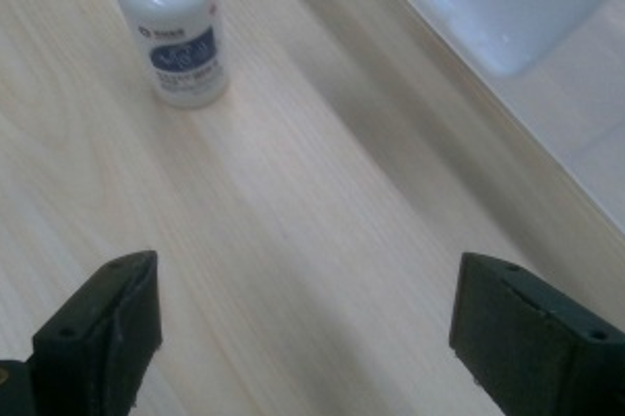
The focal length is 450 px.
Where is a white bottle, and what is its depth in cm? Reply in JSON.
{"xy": [174, 25], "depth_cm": 13.5}
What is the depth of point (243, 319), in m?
0.154
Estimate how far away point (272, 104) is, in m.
0.174
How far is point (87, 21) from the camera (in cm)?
18.5
